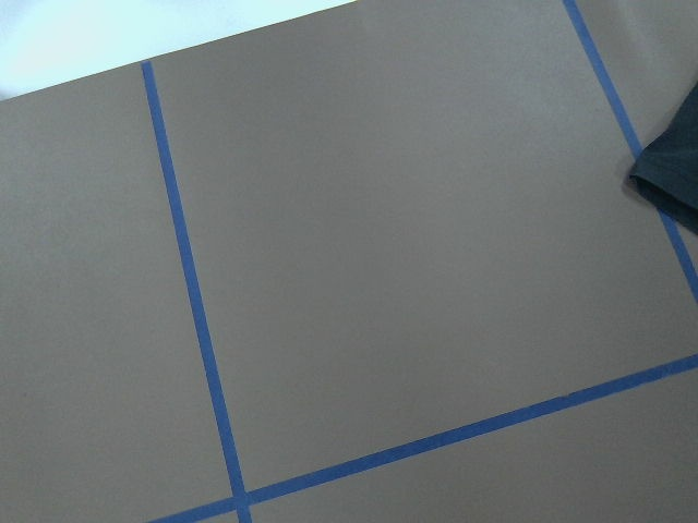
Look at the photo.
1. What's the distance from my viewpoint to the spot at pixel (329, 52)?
477 mm
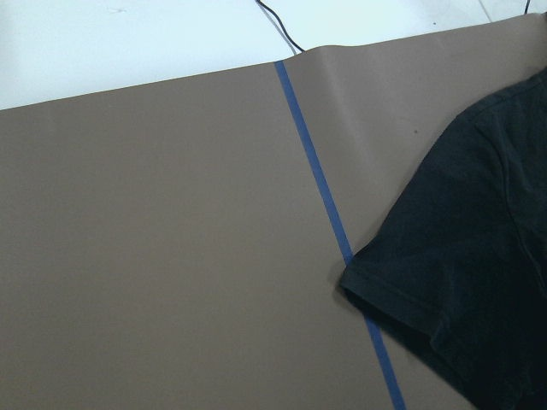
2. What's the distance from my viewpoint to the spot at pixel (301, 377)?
334 mm
